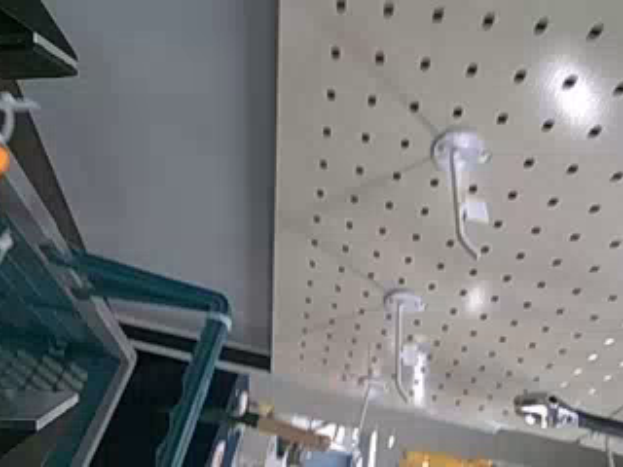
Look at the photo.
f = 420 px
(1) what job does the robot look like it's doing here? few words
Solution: Likely hanging or picking items on pegboard hooks
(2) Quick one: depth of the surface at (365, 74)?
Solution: About 11.2 in.
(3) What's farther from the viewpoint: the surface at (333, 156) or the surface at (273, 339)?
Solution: The surface at (273, 339) lies farther out.
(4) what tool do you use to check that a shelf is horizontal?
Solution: A spirit level
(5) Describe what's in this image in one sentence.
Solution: A tilted close view of a pale perforated board with white hooks, a grey wall, a teal frame-like object on the left, and blurry clutter at the bottom.
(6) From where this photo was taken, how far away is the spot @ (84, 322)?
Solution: Depth: 13.2 in.
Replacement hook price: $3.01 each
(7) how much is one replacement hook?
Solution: One replacement hook costs $3.01.
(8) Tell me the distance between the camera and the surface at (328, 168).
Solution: Roughly 13.4 in from the viewpoint.
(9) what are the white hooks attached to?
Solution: The white hooks are mounted on the pale board full of holes.
